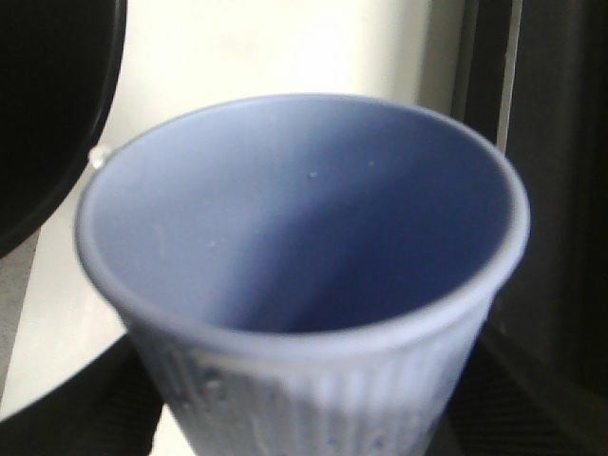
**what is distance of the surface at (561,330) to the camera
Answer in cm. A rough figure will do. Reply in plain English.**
Estimated at 33 cm.

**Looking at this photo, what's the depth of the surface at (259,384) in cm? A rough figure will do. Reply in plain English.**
It's roughly 7 cm from the lens.

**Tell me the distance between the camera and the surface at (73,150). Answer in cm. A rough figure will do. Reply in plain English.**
I'd estimate 18 cm.

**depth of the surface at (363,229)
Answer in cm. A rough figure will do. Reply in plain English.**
Roughly 13 cm.

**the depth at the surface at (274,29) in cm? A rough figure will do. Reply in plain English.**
Around 39 cm.

